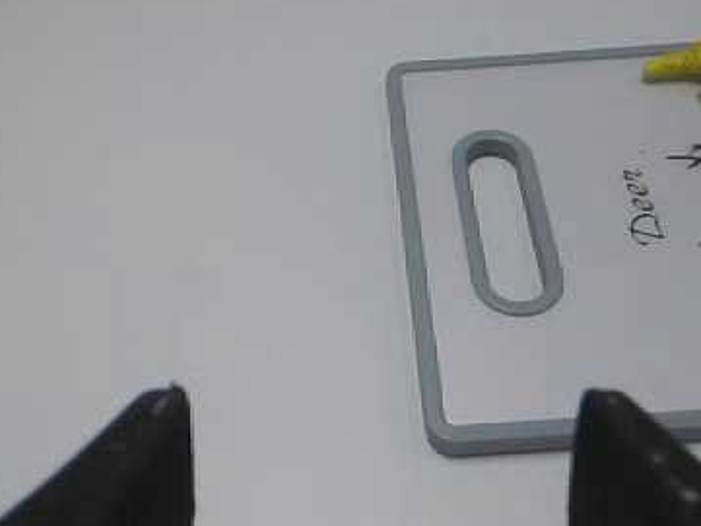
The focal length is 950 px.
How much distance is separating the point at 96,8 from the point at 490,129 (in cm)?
26.2

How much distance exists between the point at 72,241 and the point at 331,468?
0.177 meters

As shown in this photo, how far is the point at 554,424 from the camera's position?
381 mm

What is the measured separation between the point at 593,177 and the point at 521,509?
17.2 centimetres

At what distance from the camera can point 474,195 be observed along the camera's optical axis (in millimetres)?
462

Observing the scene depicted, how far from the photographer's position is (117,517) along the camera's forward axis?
90 mm

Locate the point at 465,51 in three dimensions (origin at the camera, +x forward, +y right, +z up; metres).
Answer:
(0.531, 0.065, 0.119)

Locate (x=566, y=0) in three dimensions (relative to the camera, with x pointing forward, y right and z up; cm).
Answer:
(55.3, 12.7, 15.4)

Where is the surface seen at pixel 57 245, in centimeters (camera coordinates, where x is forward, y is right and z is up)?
(46.4, -14.1, 0.9)

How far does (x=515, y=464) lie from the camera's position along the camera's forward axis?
0.377 meters

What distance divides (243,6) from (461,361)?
11.11 inches

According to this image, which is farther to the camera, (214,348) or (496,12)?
(496,12)

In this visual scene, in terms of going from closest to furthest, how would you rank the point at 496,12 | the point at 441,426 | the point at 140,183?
the point at 441,426 < the point at 140,183 < the point at 496,12

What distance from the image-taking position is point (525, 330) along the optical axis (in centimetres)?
40.9

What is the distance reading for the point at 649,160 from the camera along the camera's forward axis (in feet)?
1.522

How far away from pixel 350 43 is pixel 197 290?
18.6cm

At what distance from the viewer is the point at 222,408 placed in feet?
1.316

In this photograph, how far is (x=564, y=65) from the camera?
51.2 cm

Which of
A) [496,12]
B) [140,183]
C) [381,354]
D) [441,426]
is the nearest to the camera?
[441,426]

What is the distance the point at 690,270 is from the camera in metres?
0.422

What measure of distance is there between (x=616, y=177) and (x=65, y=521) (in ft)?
1.336
